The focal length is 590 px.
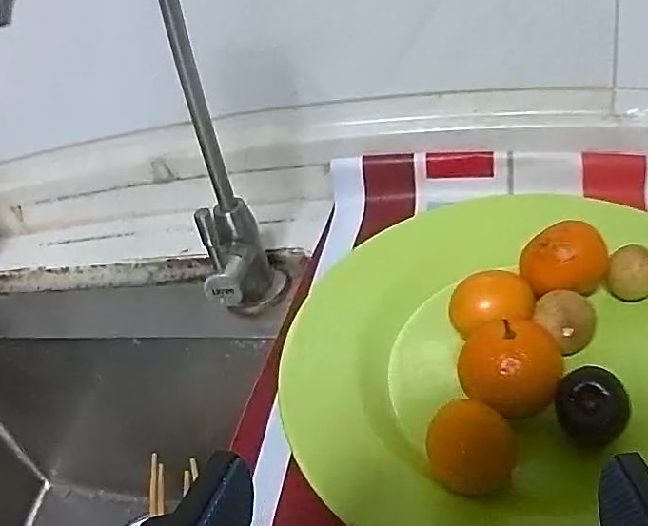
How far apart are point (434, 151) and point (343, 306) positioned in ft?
0.442

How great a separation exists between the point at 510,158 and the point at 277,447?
0.221m

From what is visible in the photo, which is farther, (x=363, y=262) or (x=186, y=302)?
(x=186, y=302)

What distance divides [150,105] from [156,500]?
0.928ft

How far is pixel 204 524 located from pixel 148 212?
361 millimetres

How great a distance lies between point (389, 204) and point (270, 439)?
17.9 cm

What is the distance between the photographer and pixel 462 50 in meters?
0.329

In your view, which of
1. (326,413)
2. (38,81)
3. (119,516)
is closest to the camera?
(326,413)

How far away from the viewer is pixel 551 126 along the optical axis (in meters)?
0.329

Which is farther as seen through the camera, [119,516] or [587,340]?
[119,516]

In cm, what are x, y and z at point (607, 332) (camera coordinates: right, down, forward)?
(12.6, 3.0, 23.9)

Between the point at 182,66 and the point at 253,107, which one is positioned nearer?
the point at 182,66

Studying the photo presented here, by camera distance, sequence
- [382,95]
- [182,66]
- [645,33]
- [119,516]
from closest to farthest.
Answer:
[182,66] < [645,33] < [382,95] < [119,516]

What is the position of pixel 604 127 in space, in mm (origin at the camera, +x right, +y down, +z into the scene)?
(167, -85, 320)

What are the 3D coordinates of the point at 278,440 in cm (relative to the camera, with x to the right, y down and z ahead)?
(-2.1, 7.4, 23.9)

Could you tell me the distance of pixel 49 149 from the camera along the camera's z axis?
436 millimetres

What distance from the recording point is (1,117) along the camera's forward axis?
0.425 meters

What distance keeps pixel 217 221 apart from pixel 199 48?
5.02 inches

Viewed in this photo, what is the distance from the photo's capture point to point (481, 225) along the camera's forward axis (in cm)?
30.3

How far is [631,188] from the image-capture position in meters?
0.321

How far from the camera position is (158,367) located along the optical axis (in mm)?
351

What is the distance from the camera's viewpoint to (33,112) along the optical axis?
41.7 cm

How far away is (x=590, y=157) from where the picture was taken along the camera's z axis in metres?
0.327
